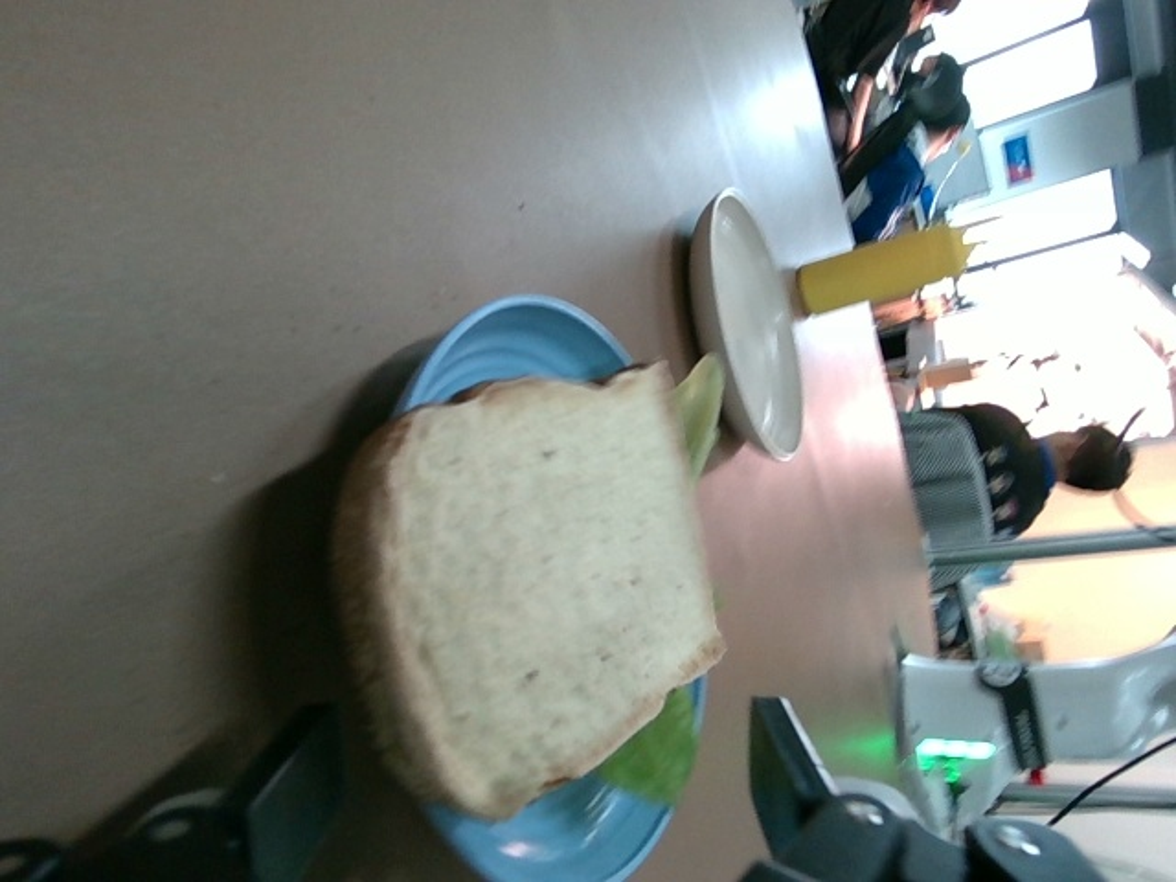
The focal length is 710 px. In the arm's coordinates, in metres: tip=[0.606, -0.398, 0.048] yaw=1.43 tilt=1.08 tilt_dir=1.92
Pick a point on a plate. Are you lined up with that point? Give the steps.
Plate: pixel (498, 339)
Where the gripper would land, going straight down: (507, 718)
Error right in the image ≈ 0.035 m
Error up in the image ≈ 0.127 m
Image right, in the arm's axes = (cos(yaw), sin(yaw)) = (cos(1.43), sin(1.43)) = (0.140, 0.990)
Image up, in the arm's axes = (-sin(yaw), cos(yaw)) = (-0.990, 0.140)
Move = error right * image right + error up * image up = 0.035 * (0.140, 0.990) + 0.127 * (-0.990, 0.140) = (-0.121, 0.052) m
New position = tip + move = (0.606, -0.398) + (-0.121, 0.052) = (0.485, -0.346) m
Distance to move = sqrt((-0.121)^2 + 0.052^2) = 0.132 m
Lined up (within 0.02 m)? 0.132 >= 0.02, so no
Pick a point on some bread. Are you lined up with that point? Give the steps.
Bread: pixel (535, 588)
Where the gripper would land, going straight down: (507, 718)
Error right in the image ≈ 0.008 m
Error up in the image ≈ 0.031 m
Image right, in the arm's axes = (cos(yaw), sin(yaw)) = (cos(1.43), sin(1.43)) = (0.140, 0.990)
Image up, in the arm's axes = (-sin(yaw), cos(yaw)) = (-0.990, 0.140)
Move = error right * image right + error up * image up = 0.008 * (0.140, 0.990) + 0.031 * (-0.990, 0.140) = (-0.030, 0.012) m
New position = tip + move = (0.606, -0.398) + (-0.030, 0.012) = (0.576, -0.386) m
Distance to move = sqrt((-0.030)^2 + 0.012^2) = 0.032 m
Lined up (within 0.02 m)? 0.032 >= 0.02, so no
